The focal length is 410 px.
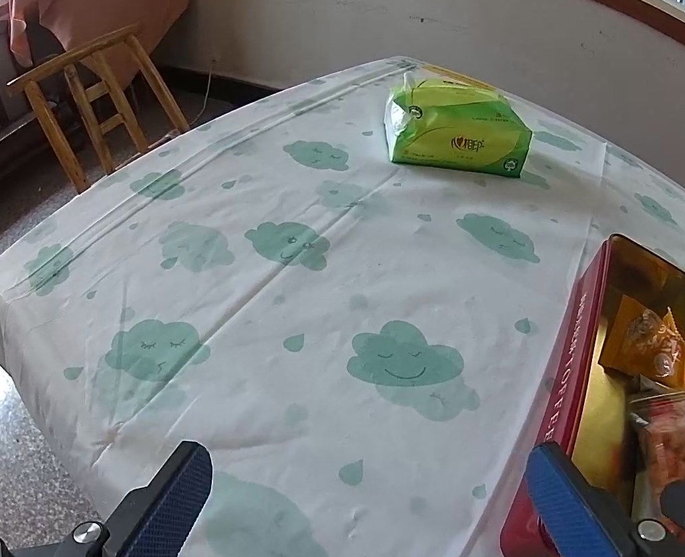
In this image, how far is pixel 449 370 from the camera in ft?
0.750

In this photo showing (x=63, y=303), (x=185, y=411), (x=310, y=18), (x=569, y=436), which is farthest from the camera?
(x=310, y=18)

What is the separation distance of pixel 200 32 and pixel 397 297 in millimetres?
2170

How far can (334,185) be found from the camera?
349mm

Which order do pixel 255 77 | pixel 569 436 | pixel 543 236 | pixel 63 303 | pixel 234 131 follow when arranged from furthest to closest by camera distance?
1. pixel 255 77
2. pixel 234 131
3. pixel 543 236
4. pixel 63 303
5. pixel 569 436

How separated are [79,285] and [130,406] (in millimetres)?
120

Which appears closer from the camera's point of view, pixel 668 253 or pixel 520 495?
pixel 520 495

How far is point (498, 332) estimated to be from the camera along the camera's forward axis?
9.81 inches

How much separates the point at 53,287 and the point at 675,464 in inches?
17.32

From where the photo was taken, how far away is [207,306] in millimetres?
254

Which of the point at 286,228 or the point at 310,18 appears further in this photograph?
the point at 310,18

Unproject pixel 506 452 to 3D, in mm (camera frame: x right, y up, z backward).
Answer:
(88, -92, -193)

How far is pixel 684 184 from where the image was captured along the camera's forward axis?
886 mm

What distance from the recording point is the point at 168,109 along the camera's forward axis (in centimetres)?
99.0

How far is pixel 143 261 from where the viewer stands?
28.0cm

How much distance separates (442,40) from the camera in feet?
3.843

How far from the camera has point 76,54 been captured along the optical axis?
0.746 m

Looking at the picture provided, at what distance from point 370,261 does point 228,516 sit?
0.189m

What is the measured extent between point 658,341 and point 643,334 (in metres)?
0.013

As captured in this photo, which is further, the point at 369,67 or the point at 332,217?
the point at 369,67

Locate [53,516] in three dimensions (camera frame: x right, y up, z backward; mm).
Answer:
(-668, -497, -631)

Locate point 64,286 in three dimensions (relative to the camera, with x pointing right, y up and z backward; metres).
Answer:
(-0.214, 0.001, -0.262)

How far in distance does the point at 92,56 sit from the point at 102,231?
2.798 ft
